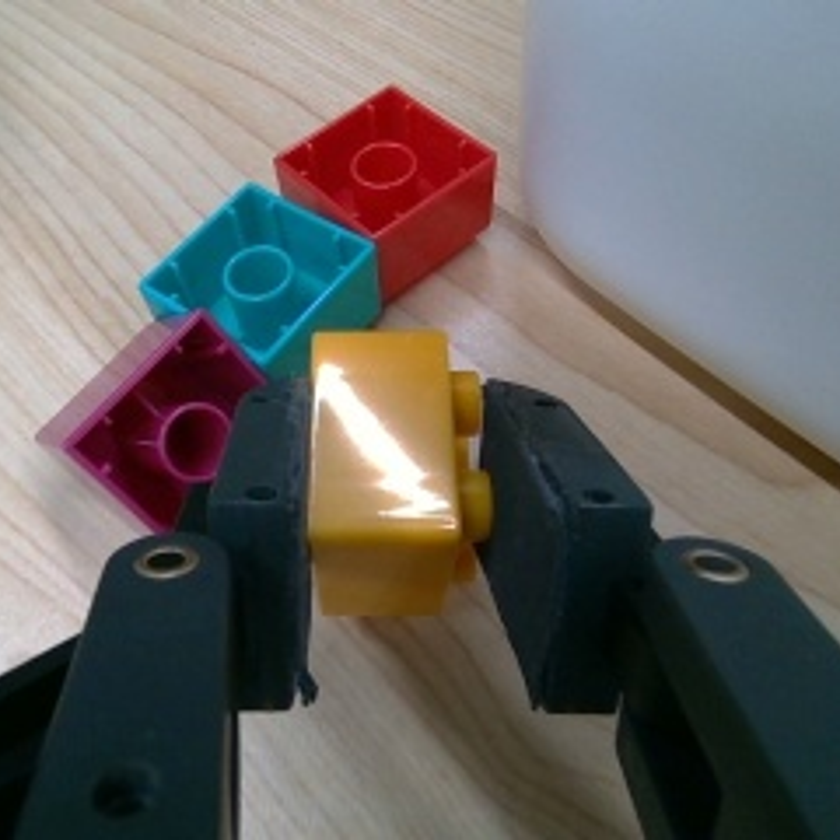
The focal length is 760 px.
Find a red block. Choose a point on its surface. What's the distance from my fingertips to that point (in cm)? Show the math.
Where the fingertips would meet: pixel (394, 463), depth ≈ 11.2 cm
Red block: pixel (390, 169), depth ≈ 15.3 cm
Ahead = object depth - fingertip depth = 15.3 - 11.2 = 4.1 cm
Right of the fingertips ≈ 0.3 cm
Down from the fingertips ≈ -5.7 cm
Distance = sqrt(ahead^2 + right^2 + down^2) = sqrt(4.1^2 + 0.3^2 + (-5.7)^2) = 7.0 cm
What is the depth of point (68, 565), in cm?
13.8
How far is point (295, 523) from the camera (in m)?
0.076
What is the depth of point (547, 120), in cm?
12.4
